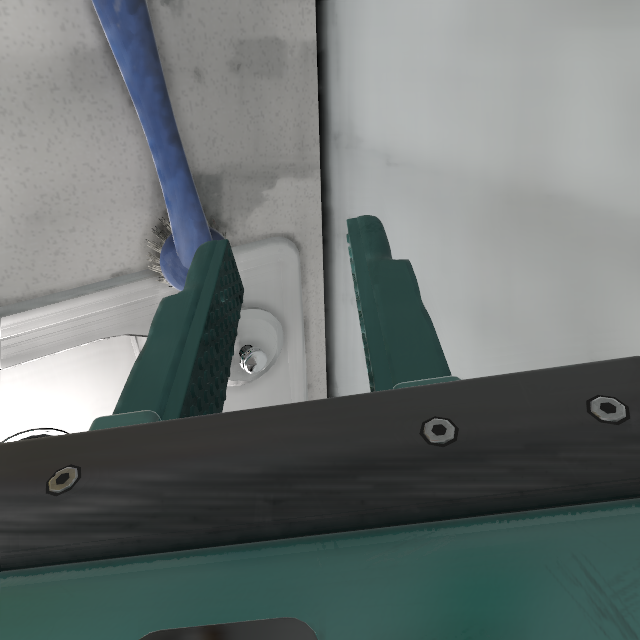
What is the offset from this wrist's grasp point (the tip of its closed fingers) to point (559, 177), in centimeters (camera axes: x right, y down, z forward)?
(10.5, -3.7, 3.9)

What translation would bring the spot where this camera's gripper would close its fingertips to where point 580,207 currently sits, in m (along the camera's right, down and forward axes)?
(0.112, -0.024, 0.036)

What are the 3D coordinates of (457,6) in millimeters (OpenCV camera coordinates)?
(60, -137, 207)

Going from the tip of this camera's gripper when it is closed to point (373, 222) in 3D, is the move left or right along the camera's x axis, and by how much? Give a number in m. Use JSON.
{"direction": "right", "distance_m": 0.024}

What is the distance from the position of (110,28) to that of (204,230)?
0.101 m

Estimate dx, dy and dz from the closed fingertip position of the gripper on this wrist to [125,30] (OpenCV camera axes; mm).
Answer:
(-79, -111, 62)

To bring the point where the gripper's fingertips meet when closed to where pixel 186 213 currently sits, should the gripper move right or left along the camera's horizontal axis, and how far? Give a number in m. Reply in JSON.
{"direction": "left", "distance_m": 0.063}

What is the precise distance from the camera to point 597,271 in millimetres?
189

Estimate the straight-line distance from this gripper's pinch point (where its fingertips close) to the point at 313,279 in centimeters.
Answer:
22.1

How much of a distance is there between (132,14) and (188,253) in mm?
115

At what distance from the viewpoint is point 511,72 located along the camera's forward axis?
0.194m

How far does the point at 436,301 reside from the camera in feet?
0.918

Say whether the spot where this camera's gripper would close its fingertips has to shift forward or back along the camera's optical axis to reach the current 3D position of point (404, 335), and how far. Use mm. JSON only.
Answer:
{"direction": "back", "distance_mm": 57}

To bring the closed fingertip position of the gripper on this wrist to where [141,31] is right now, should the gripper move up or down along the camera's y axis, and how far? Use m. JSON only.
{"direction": "up", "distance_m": 0.112}

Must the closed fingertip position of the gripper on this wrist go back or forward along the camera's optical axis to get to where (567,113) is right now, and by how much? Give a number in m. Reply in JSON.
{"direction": "forward", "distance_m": 0.029}

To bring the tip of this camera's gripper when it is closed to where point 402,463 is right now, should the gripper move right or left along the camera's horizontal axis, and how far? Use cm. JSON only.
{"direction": "right", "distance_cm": 1.9}

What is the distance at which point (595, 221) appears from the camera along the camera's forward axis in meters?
0.183

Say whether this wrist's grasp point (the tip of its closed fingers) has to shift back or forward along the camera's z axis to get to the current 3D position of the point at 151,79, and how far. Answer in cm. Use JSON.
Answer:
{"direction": "forward", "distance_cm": 7.3}

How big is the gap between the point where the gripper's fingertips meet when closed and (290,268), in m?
0.200
